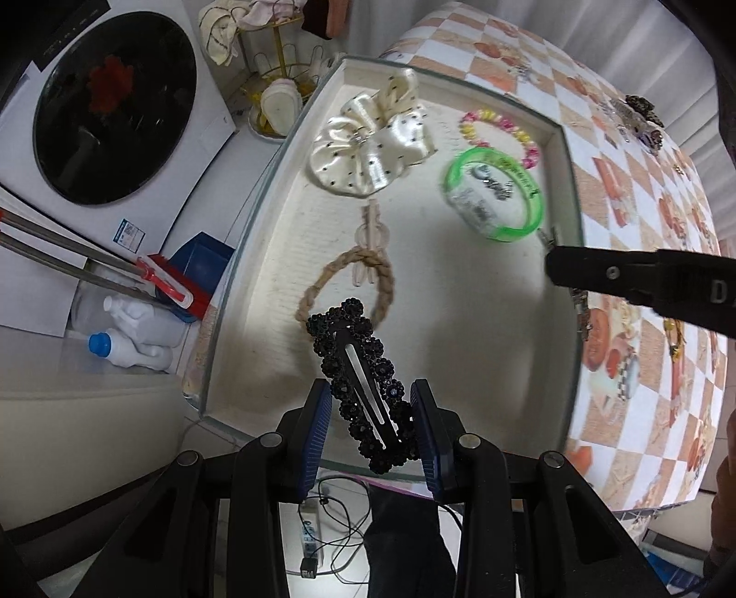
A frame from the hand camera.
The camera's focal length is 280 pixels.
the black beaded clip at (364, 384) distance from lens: 12 centimeters
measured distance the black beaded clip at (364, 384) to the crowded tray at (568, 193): 21 centimeters
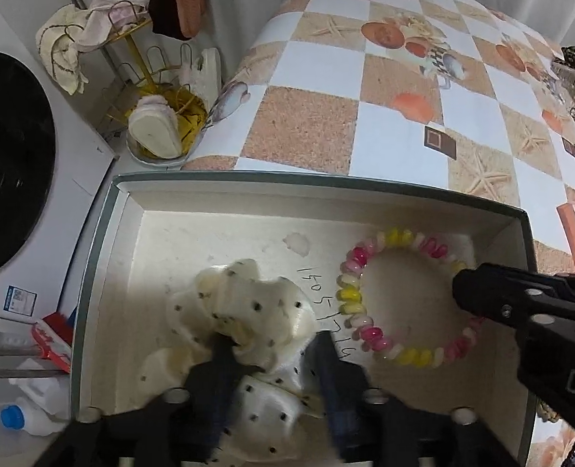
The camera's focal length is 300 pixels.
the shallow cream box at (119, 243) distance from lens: 13 centimeters
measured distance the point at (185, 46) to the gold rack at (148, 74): 15 centimeters
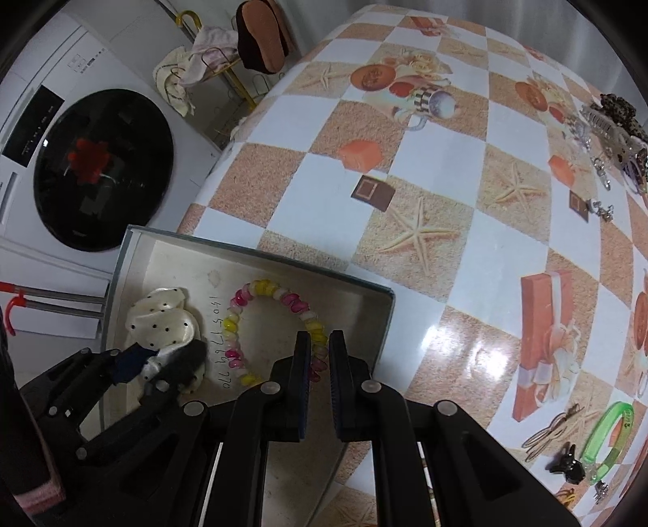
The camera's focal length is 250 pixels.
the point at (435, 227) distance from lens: 14 centimeters
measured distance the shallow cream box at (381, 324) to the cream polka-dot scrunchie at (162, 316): 13 centimeters
